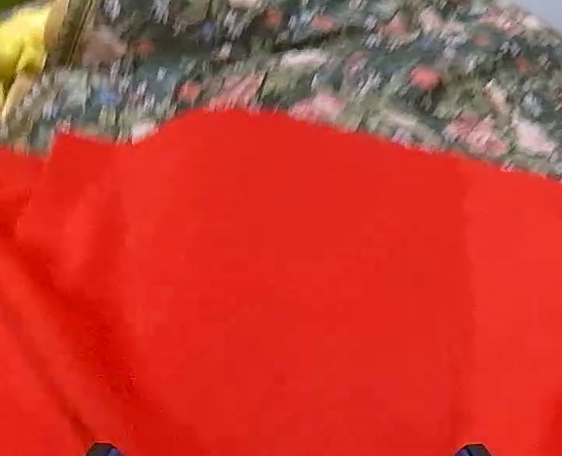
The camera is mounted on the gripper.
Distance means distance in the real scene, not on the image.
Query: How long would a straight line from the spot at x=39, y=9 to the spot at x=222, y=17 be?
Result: About 23.9 centimetres.
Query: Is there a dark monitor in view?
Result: No.
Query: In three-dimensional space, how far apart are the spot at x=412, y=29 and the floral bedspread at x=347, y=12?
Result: About 7.9 centimetres.
